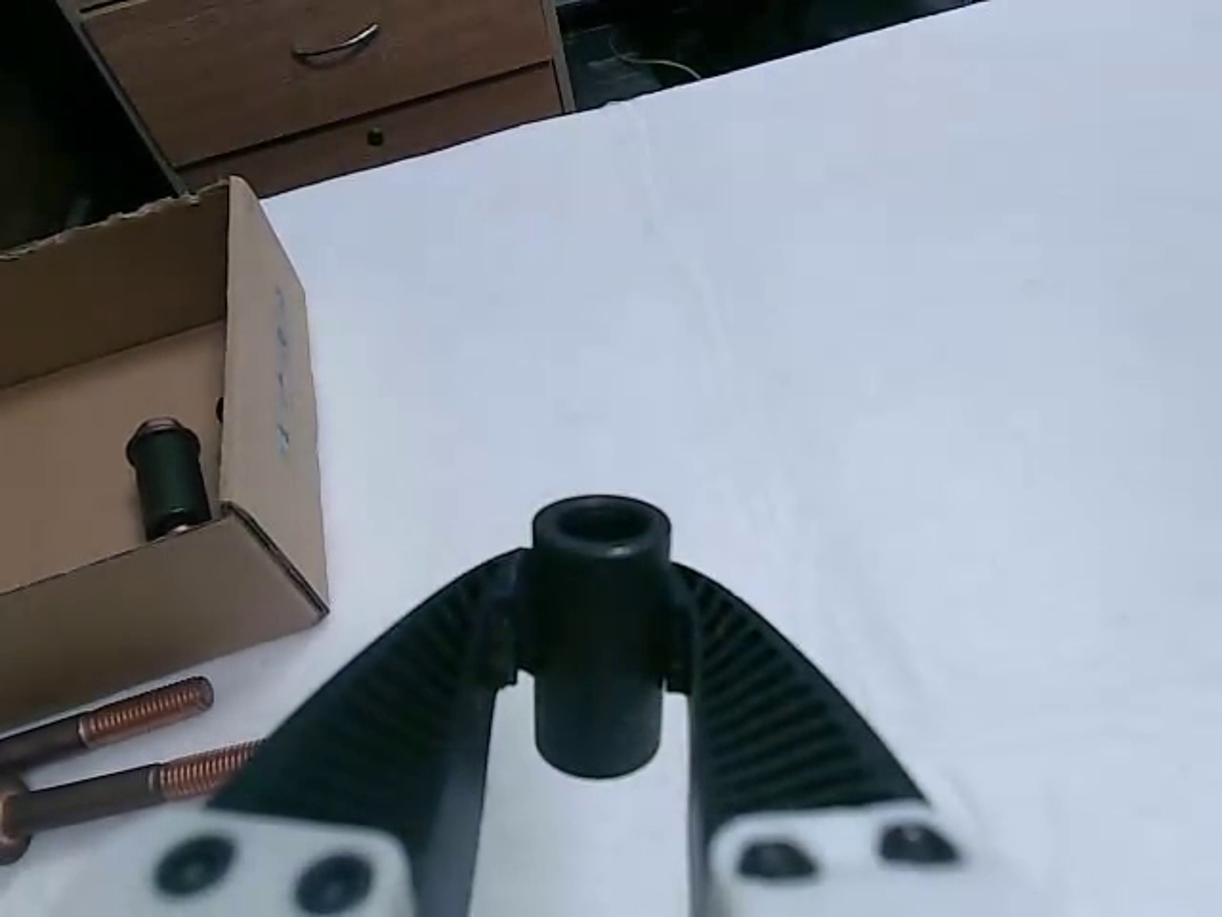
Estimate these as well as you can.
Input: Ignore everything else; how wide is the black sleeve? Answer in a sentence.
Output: I'd estimate 2.5 cm.
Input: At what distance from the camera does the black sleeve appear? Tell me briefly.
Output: Somewhere near 12.2 cm.
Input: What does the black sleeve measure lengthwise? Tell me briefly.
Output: Somewhere around 4.1 cm.
